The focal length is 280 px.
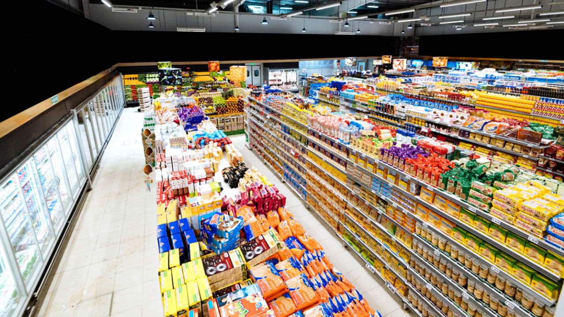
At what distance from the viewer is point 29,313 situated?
397 cm

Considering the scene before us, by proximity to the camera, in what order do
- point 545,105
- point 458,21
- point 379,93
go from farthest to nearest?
point 458,21
point 379,93
point 545,105

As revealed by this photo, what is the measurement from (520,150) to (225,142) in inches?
230

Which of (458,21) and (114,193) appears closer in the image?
(114,193)

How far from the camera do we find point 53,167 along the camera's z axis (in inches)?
233

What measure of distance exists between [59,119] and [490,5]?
83.3 feet

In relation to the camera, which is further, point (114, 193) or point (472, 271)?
point (114, 193)

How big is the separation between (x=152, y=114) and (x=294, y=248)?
7724mm

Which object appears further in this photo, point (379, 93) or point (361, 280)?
point (379, 93)

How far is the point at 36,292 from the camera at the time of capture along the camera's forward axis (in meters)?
4.21

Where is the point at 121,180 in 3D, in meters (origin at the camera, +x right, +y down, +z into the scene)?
(-4.65, 0.63, 8.18)

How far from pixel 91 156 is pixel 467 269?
32.4ft

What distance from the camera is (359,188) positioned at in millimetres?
4746

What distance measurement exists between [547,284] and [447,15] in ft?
42.3

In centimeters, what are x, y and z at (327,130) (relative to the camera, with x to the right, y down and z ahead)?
(87, -54, 545)

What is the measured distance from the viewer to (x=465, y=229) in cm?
315

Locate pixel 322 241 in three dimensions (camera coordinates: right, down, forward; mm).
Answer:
(787, 1604, 5441)

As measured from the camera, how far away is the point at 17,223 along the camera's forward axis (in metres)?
4.43

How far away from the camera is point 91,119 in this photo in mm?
9367

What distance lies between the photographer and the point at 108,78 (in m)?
13.2

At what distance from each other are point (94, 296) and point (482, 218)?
536 cm

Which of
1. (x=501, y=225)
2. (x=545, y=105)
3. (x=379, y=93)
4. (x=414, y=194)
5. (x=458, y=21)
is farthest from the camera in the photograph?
(x=458, y=21)

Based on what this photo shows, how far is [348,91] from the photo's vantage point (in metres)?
10.6
